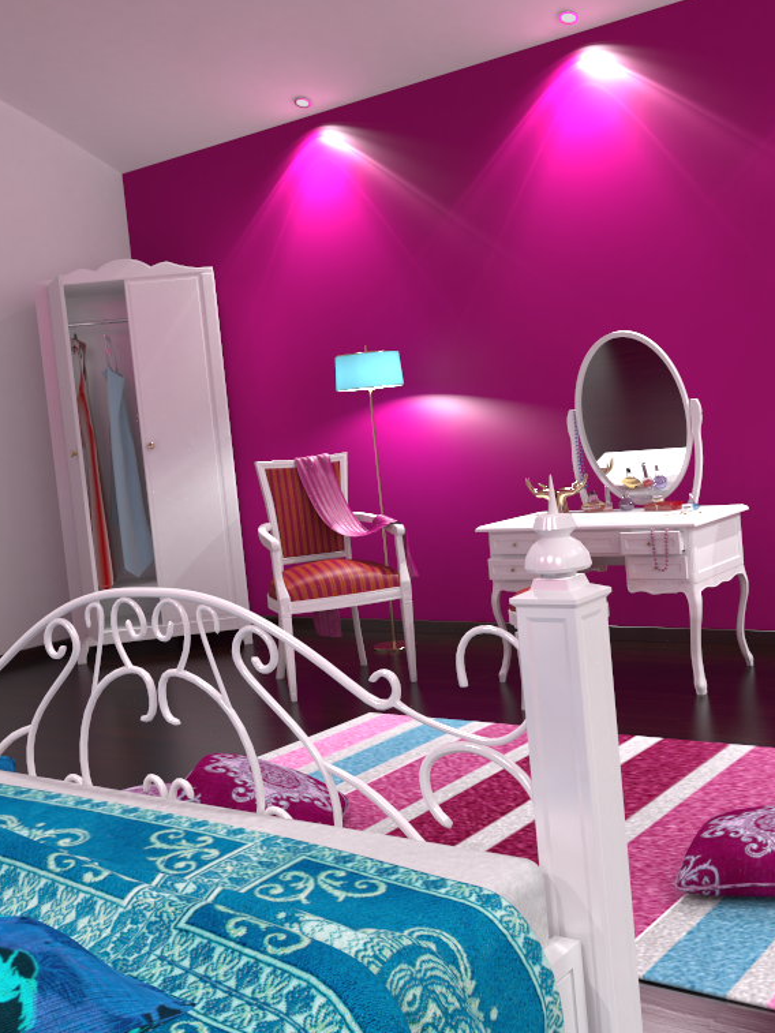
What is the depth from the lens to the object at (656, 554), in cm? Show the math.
Edges: (664, 530), (665, 572)
Real size across the view: about 14.1 cm
Apparent size = sqrt((665 - 664)^2 + (572 - 530)^2) = 42 px
Focal length: about 1210 px
Depth = focal length * real size / apparent size = 1210 * 14.1 / 42 = 406.2 cm
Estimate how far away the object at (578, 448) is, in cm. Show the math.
Edges: (569, 411), (585, 486)
Real size across the view: about 30.3 cm
Apparent size = sqrt((585 - 569)^2 + (486 - 411)^2) = 77 px
Depth = focal length * real size / apparent size = 1210 * 30.3 / 77 = 476.1 cm
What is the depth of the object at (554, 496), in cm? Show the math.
Edges: (525, 481), (585, 485)
Real size across the view: about 23.4 cm
Apparent size = sqrt((585 - 525)^2 + (485 - 481)^2) = 60 px
Depth = focal length * real size / apparent size = 1210 * 23.4 / 60 = 471.9 cm
